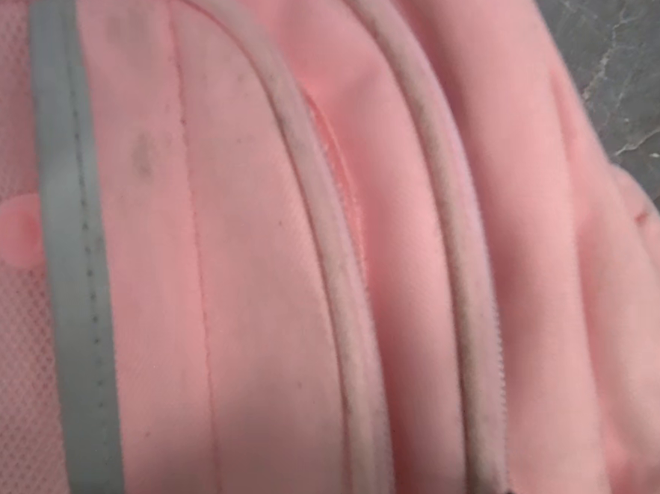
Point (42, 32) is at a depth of nine centimetres.
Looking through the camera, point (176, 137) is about nine centimetres away.
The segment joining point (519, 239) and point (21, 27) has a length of eleven centimetres.
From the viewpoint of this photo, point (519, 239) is ten centimetres away.
